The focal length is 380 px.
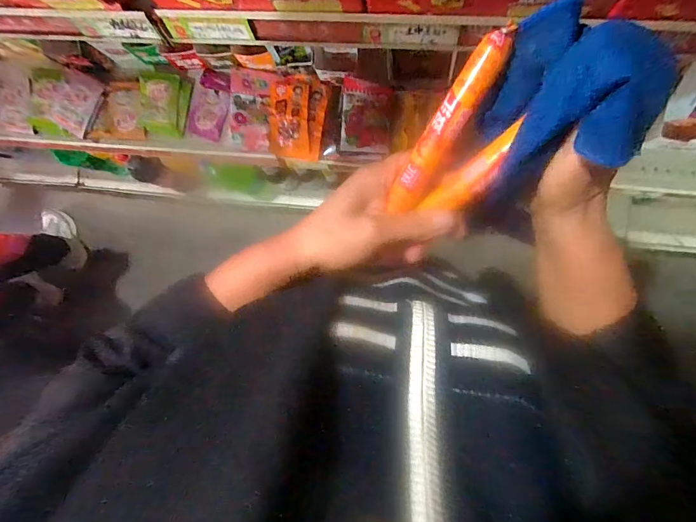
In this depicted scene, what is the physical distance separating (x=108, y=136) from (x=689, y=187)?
111.6cm

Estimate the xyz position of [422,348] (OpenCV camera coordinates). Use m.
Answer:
(0.047, 0.056, 0.240)

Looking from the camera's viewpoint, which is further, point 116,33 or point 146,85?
point 146,85

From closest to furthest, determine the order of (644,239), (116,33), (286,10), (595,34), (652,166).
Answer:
(595,34), (286,10), (116,33), (652,166), (644,239)

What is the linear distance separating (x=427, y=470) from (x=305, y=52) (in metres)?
0.717

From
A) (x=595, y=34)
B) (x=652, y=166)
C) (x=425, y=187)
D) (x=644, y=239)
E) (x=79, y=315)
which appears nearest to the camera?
(x=595, y=34)

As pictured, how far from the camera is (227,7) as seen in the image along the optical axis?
34.3 centimetres

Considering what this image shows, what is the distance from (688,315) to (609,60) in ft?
4.857

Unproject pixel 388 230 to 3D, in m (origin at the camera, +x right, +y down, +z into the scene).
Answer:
(0.028, -0.021, 0.259)

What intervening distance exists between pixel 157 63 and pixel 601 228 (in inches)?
33.42

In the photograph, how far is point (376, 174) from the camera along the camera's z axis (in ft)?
0.861

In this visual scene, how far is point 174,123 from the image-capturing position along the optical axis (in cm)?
77.6

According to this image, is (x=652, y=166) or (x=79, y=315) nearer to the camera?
(x=652, y=166)

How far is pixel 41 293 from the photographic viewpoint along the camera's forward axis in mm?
1428

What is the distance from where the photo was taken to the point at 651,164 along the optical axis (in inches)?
26.70

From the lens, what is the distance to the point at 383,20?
0.338 metres

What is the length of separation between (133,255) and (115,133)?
87.5cm

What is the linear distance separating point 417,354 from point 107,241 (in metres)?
1.672

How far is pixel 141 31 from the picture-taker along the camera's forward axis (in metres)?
0.391

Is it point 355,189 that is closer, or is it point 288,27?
point 355,189

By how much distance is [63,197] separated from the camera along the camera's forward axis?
1.456 meters

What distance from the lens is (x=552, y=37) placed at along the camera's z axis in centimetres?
21.2

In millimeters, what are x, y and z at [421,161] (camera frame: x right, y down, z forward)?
(49, -66, 253)
